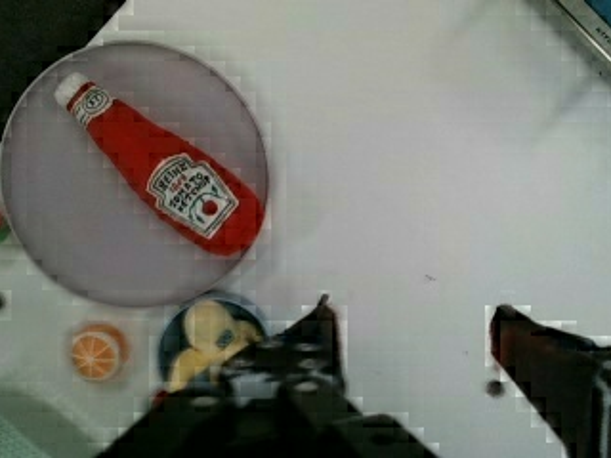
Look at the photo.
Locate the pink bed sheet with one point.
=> No pink bed sheet visible.
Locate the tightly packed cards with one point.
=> Can't see any tightly packed cards.
